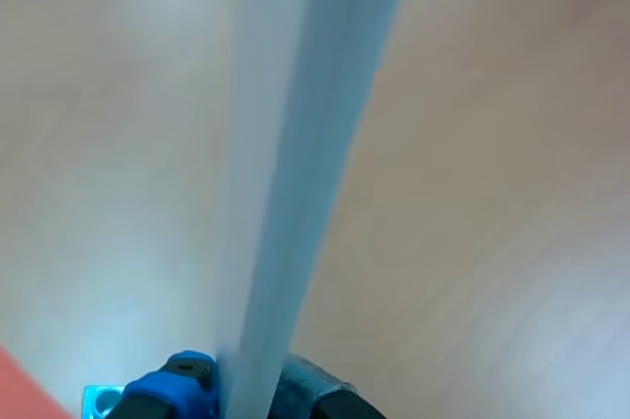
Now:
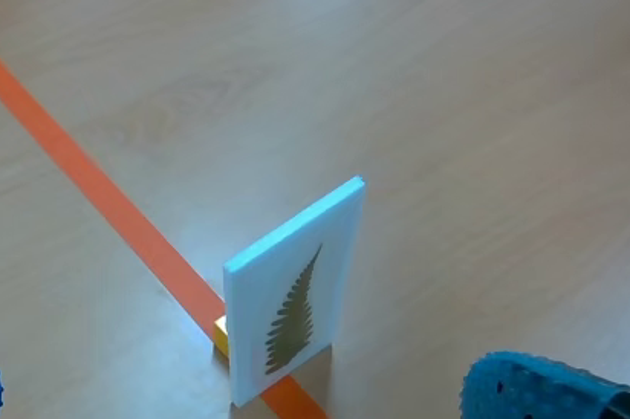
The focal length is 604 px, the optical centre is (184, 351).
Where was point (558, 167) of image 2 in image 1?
[527, 213]
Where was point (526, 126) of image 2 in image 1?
[472, 162]
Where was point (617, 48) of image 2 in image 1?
[544, 60]
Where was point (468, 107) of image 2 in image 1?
[395, 144]
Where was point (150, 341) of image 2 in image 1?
out of view
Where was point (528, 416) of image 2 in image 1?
on the gripper
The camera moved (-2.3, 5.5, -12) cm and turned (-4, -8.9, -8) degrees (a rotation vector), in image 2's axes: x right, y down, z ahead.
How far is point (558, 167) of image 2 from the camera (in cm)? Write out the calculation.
Same point in image 1: (527, 213)
Lens distortion: too large to triangulate
Depth by eye ≈ 35.1 cm
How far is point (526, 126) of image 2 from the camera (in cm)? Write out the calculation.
Same point in image 1: (472, 162)
Lens distortion: small
With the camera's turn undone = (472, 162) rotated by (4, 8.9, 8) degrees = (637, 148)
Shift in x = 637 - 526 = 111 px
Pixels from centre = 637 - 184 = 453 px
Depth = (focal length × move right - pixels from centre × move ahead) / shift = (604 × (-2.3) - 453 × (-12)) / 111 = (-1389.2 - (-5436)) / 111 = 4046.8 / 111 = 36.5 cm
